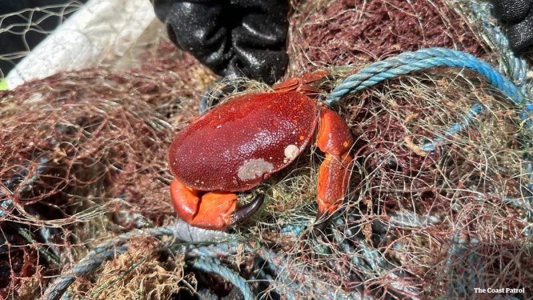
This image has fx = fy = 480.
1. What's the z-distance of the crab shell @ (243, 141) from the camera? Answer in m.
The camera is 0.376 metres from the crab shell @ (243, 141).
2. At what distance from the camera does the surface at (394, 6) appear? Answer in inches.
16.4 inches, roughly.
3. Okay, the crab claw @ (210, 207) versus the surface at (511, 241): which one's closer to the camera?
Looks like the surface at (511, 241).
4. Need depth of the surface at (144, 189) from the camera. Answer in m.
Looks like 0.471 metres.
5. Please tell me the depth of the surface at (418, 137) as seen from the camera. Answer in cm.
I'd estimate 39.2 centimetres.
